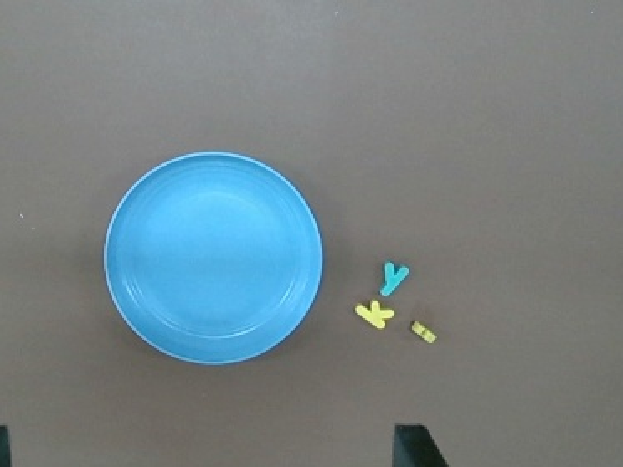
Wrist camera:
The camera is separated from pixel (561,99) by 24.5 in.
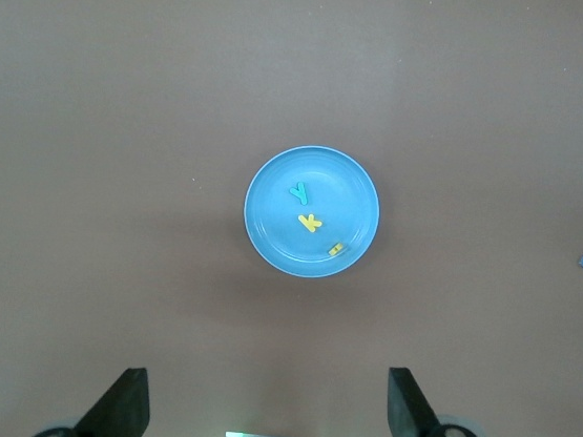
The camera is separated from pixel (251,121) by 23.4 in.
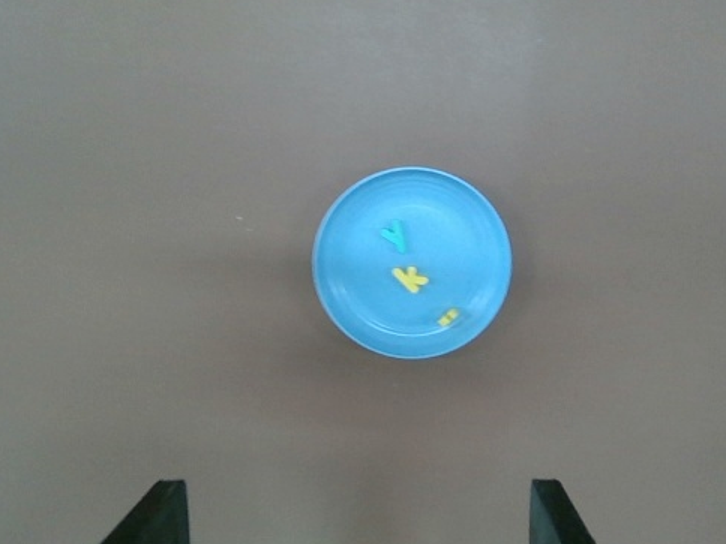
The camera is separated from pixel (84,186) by 24.0 in.
